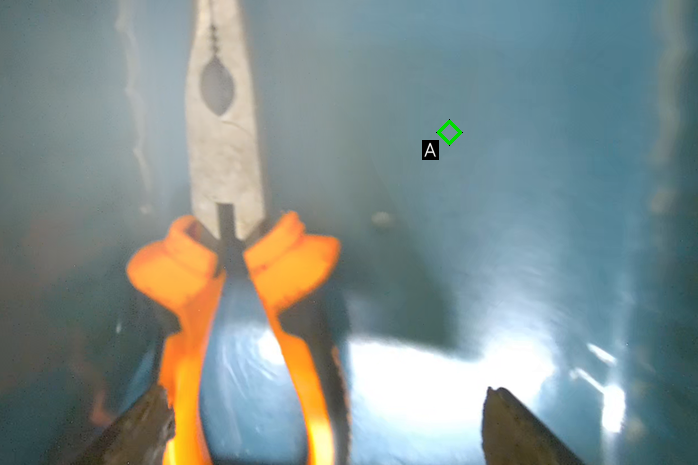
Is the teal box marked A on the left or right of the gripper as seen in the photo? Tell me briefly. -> Should be right.
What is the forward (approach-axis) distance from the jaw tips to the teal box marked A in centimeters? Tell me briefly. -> Approx. 3.2 centimeters.
